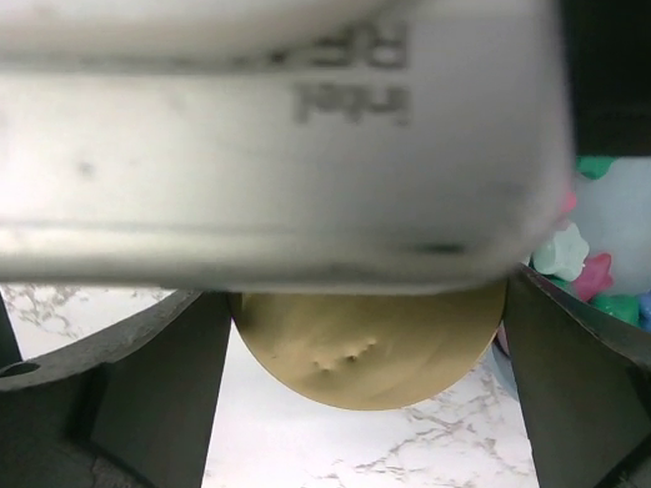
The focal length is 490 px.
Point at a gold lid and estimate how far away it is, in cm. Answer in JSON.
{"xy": [355, 352], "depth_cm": 14.5}
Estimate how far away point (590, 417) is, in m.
0.087
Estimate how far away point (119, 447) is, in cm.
7.9
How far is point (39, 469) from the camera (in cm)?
6.2
